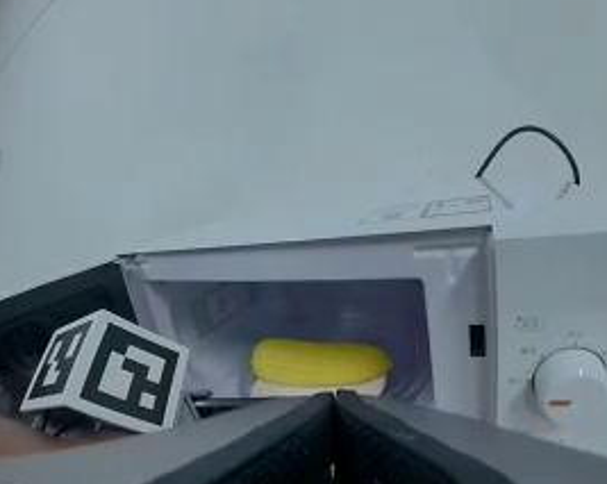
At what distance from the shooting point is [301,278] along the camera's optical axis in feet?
0.764

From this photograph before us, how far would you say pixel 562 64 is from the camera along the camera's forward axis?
475 millimetres

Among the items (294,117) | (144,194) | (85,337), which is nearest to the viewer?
(85,337)

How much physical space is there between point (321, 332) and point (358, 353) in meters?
0.170

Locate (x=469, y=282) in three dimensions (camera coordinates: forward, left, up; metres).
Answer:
(0.179, -0.093, -0.024)

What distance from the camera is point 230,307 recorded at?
0.460 meters

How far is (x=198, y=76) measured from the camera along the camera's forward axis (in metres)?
0.845

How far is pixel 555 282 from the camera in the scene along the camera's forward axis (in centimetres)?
12.7

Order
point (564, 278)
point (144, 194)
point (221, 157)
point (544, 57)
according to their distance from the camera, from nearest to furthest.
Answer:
point (564, 278), point (544, 57), point (221, 157), point (144, 194)

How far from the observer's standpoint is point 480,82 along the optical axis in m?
0.555

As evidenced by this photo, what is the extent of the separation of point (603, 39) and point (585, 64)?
6.3 centimetres

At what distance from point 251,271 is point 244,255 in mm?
13

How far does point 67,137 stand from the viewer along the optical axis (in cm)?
121.8

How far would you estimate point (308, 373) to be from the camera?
342 mm

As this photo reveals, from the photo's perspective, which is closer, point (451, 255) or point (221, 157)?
point (451, 255)

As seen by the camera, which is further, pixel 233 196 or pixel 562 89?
pixel 233 196

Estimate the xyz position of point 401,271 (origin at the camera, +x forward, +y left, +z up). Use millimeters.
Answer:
(197, -58, -18)

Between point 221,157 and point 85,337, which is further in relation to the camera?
point 221,157

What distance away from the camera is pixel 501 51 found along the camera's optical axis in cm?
52.1

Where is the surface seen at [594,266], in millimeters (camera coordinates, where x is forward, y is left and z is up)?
(116, -123, -13)

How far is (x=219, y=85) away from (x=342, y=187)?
1.380 ft

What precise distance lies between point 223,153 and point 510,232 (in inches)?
32.10

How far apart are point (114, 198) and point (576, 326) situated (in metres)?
1.292
